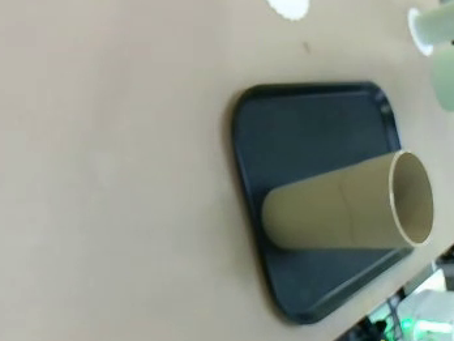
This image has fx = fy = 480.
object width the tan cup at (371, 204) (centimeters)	7.0
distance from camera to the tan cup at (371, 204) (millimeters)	386
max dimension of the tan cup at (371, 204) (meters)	0.167
